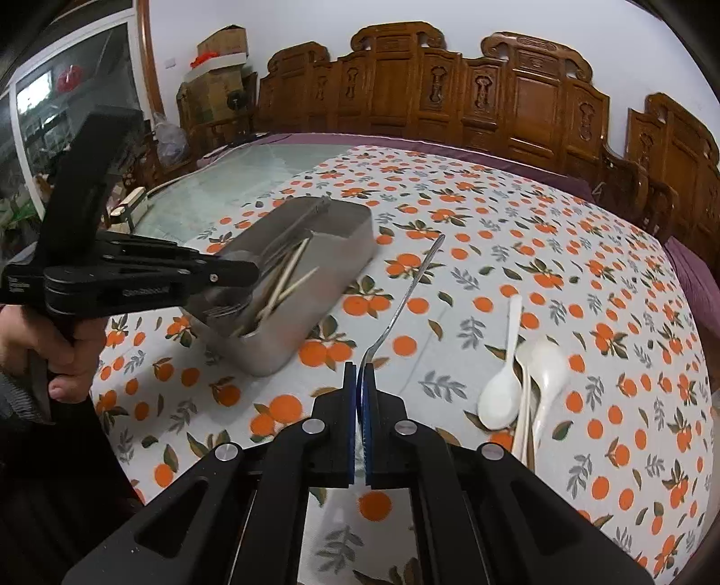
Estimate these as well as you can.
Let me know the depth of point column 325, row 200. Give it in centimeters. approximately 32 centimeters
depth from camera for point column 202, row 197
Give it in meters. approximately 0.55 meters
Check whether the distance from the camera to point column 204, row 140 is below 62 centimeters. no
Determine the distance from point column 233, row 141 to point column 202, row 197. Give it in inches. approximately 53 inches
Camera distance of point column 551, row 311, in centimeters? approximately 24 centimeters
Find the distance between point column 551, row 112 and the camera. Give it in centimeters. approximately 74 centimeters
